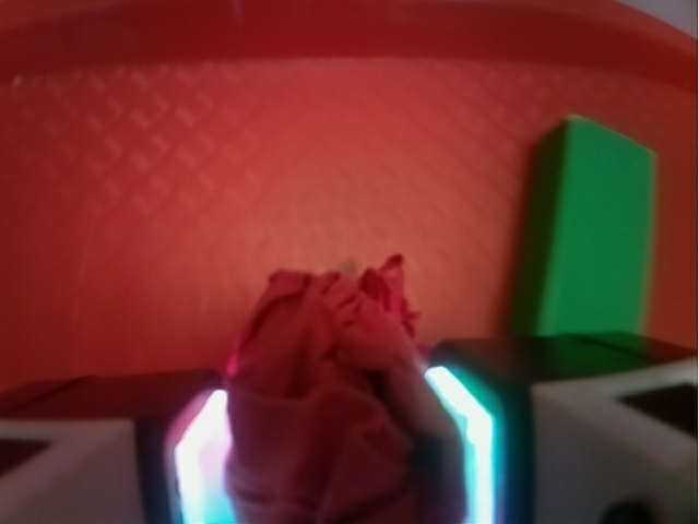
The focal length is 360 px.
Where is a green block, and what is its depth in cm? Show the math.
Pixel: (583, 275)
Edges: (527, 222), (652, 244)
Apparent span = √((652 - 527)² + (244 - 222)²) = 127 px
Physical span ≈ 3.1 cm
Depth = focal length × physical span / apparent span = 360 × 3.1 / 127 = 8.8 cm
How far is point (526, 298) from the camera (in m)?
0.085
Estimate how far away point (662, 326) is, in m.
0.099
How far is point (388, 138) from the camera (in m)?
0.094
